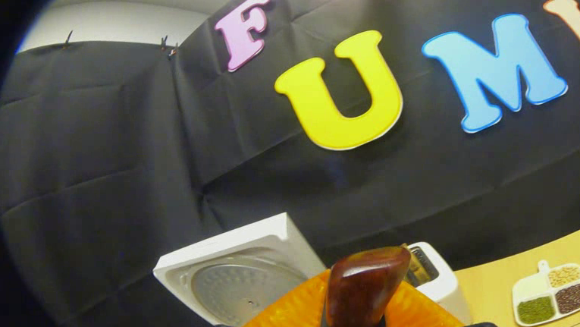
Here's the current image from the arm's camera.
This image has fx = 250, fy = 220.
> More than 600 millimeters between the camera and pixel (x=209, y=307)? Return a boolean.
false
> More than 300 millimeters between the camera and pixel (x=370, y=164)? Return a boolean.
true
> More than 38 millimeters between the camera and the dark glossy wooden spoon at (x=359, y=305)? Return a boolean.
true
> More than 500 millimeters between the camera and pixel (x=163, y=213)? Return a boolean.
true
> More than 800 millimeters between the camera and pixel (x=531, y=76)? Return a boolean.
false
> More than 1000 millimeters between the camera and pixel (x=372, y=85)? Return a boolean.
false
